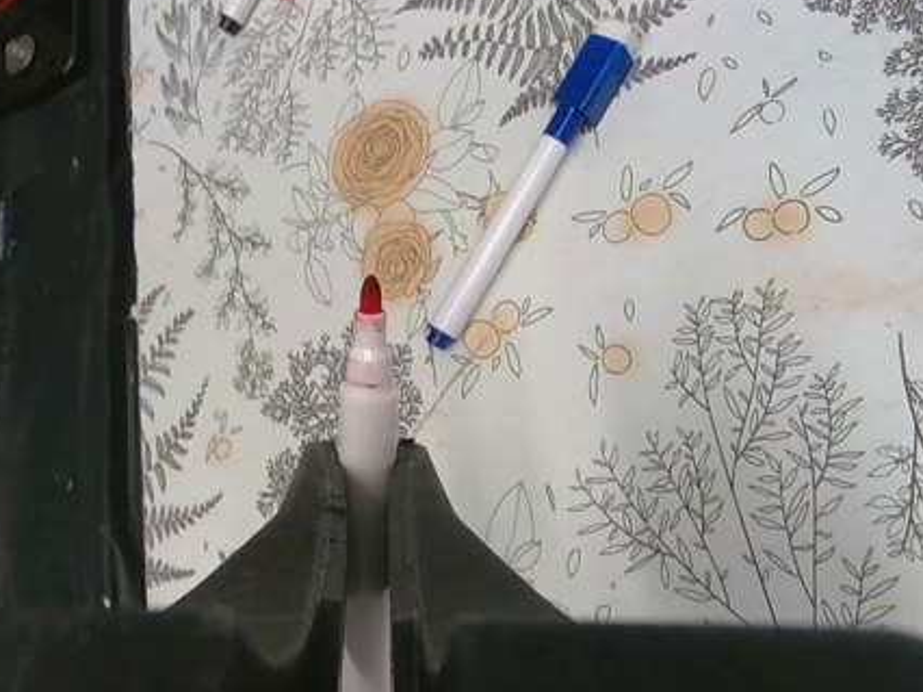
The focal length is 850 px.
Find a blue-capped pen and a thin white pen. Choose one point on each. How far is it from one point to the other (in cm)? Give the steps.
Blue-capped pen: pixel (601, 70), depth ≈ 24.8 cm
Thin white pen: pixel (369, 400), depth ≈ 12.7 cm
Difference in the image plane ≈ 11.1 cm
Depth difference = 24.8 - 12.7 = 12.1 cm
Distance = √(difference in the image plane² + depth difference²) = √(11.1² + 12.1²) = 16.4 cm
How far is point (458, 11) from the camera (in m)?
0.292
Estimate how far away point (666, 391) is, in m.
0.229
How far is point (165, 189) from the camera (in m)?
0.343
